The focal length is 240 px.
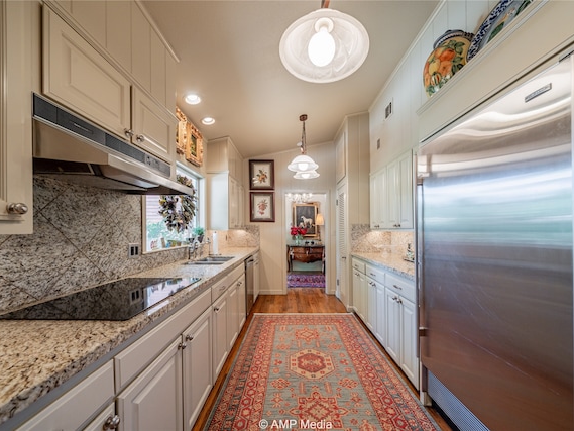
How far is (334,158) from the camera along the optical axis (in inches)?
185

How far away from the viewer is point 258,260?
4499 millimetres

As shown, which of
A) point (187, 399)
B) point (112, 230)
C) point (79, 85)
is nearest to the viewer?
point (79, 85)

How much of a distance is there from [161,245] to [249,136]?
2115 mm

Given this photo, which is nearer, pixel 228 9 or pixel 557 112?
pixel 557 112

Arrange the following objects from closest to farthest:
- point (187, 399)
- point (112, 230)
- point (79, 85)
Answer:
point (79, 85), point (187, 399), point (112, 230)

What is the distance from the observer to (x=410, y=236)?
2.89 metres

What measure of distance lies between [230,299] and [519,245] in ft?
7.18

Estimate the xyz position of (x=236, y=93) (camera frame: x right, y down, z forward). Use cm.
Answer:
(-52, -126, 251)

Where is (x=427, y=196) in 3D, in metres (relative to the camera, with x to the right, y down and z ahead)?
(0.88, -0.12, 1.46)

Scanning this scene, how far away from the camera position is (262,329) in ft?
10.0

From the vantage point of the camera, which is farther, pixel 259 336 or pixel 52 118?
pixel 259 336

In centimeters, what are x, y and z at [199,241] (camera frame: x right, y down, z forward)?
(-110, 33, 306)

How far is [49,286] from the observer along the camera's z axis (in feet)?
4.13

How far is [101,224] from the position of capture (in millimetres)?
1621

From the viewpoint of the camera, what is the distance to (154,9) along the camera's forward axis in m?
1.55

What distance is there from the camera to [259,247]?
4667 millimetres

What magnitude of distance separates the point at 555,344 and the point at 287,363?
1.99m

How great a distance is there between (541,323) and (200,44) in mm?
2494

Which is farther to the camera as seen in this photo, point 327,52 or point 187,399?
point 187,399

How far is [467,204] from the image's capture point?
1.12 meters

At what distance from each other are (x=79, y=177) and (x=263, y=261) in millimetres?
3628

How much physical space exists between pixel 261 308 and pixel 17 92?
366 centimetres
